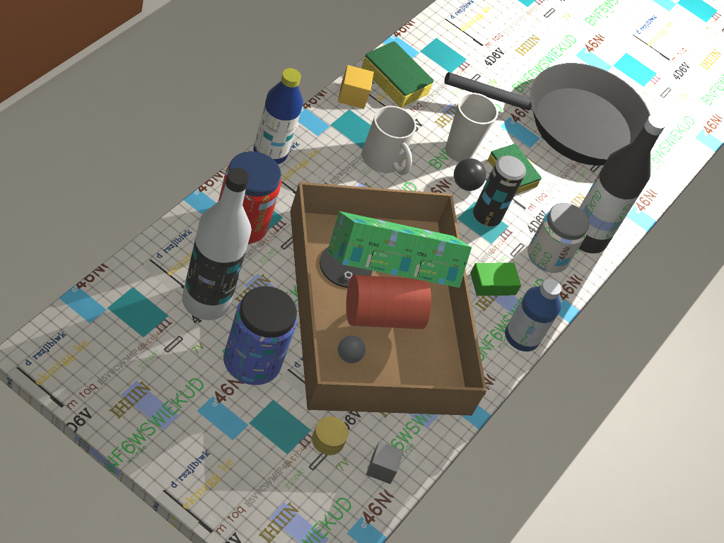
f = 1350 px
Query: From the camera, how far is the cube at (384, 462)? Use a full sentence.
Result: The distance from the camera to the cube at (384, 462) is 6.4 feet.
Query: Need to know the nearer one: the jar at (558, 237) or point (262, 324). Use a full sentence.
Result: Between point (262, 324) and the jar at (558, 237), the nearer to the camera turns out to be point (262, 324).
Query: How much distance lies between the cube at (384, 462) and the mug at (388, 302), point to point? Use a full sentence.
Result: The segment joining the cube at (384, 462) and the mug at (388, 302) has a length of 0.8 feet.
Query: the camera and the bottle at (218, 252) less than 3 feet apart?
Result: no
